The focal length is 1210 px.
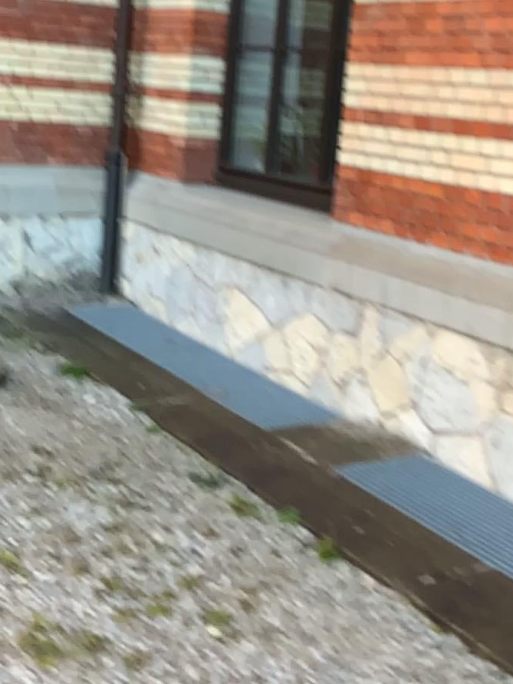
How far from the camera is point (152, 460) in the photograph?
5016 millimetres

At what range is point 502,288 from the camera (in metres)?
4.71

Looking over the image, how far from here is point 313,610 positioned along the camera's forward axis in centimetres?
373

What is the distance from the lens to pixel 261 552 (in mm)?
4127

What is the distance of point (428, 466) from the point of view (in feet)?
16.4

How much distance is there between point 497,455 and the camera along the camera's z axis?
476 centimetres

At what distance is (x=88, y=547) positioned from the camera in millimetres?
4057
